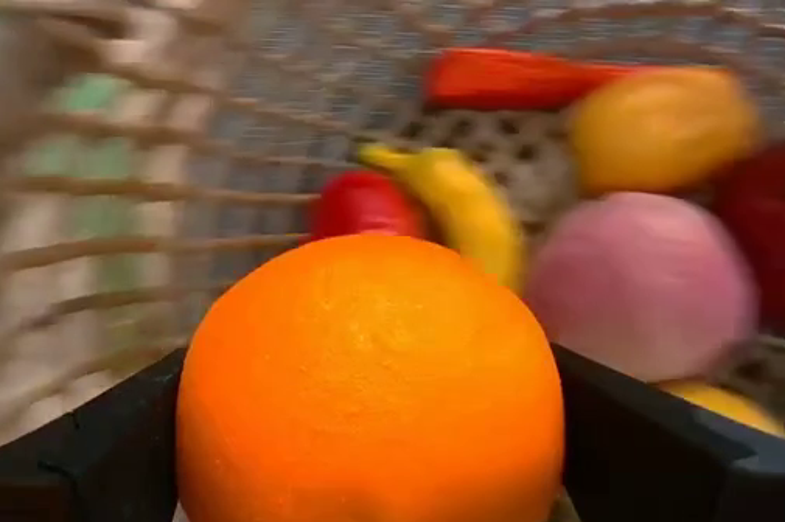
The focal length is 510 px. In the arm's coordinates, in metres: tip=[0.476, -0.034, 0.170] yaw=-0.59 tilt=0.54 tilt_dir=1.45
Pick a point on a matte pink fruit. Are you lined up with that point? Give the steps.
Matte pink fruit: pixel (642, 283)
Where the gripper would land: (369, 364)
Error right in the picture ~ 0.081 m
Error up in the picture ~ 0.025 m
Picture right, in the arm's axes = (cos(yaw), sin(yaw)) = (cos(-0.59), sin(-0.59)) = (0.831, -0.556)
Picture up, in the arm's axes = (-sin(yaw), cos(yaw)) = (0.556, 0.831)
Move = error right * picture right + error up * picture up = 0.081 * (0.831, -0.556) + 0.025 * (0.556, 0.831) = (0.081, -0.024) m
Goal = tip + move = (0.476, -0.034) + (0.081, -0.024) = (0.557, -0.058) m
Distance to move = sqrt(0.081**2 + (-0.024)**2) = 0.084 m
Lined up (within 0.02 m)? 0.084 >= 0.02, so no
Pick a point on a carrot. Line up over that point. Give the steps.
Carrot: pixel (521, 76)
Where the gripper would land: (369, 364)
Error right in the picture ~ 0.052 m
Error up in the picture ~ 0.134 m
Picture right, in the arm's axes = (cos(yaw), sin(yaw)) = (cos(-0.59), sin(-0.59)) = (0.831, -0.556)
Picture up, in the arm's axes = (-sin(yaw), cos(yaw)) = (0.556, 0.831)
Move = error right * picture right + error up * picture up = 0.052 * (0.831, -0.556) + 0.134 * (0.556, 0.831) = (0.118, 0.082) m
Goal = tip + move = (0.476, -0.034) + (0.118, 0.082) = (0.594, 0.048) m
Distance to move = sqrt(0.118**2 + 0.082**2) = 0.144 m
Lined up before moving (within 0.02 m)? 0.144 >= 0.02, so no
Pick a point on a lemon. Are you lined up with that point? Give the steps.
Lemon: pixel (662, 128)
Where the gripper would land: (369, 364)
Error right in the picture ~ 0.102 m
Error up in the picture ~ 0.092 m
Picture right, in the arm's axes = (cos(yaw), sin(yaw)) = (cos(-0.59), sin(-0.59)) = (0.831, -0.556)
Picture up, in the arm's axes = (-sin(yaw), cos(yaw)) = (0.556, 0.831)
Move = error right * picture right + error up * picture up = 0.102 * (0.831, -0.556) + 0.092 * (0.556, 0.831) = (0.136, 0.020) m
Goal = tip + move = (0.476, -0.034) + (0.136, 0.020) = (0.612, -0.014) m
Distance to move = sqrt(0.136**2 + 0.020**2) = 0.137 m
Lined up (within 0.02 m)? 0.137 >= 0.02, so no
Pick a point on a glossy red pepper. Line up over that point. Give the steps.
Glossy red pepper: pixel (356, 202)
Where the gripper would land: (369, 364)
Error right in the picture ~ -0.026 m
Error up in the picture ~ 0.069 m
Picture right, in the arm's axes = (cos(yaw), sin(yaw)) = (cos(-0.59), sin(-0.59)) = (0.831, -0.556)
Picture up, in the arm's axes = (-sin(yaw), cos(yaw)) = (0.556, 0.831)
Move = error right * picture right + error up * picture up = -0.026 * (0.831, -0.556) + 0.069 * (0.556, 0.831) = (0.017, 0.072) m
Goal = tip + move = (0.476, -0.034) + (0.017, 0.072) = (0.493, 0.038) m
Distance to move = sqrt(0.017**2 + 0.072**2) = 0.074 m
Lined up before moving (within 0.02 m)? 0.074 >= 0.02, so no
